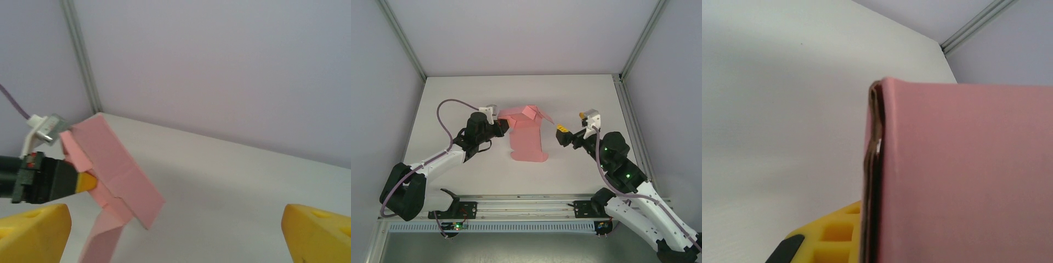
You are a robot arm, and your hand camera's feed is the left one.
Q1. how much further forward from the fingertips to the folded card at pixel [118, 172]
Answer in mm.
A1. 98 mm

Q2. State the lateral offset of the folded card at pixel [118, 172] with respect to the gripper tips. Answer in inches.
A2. left: 2 in

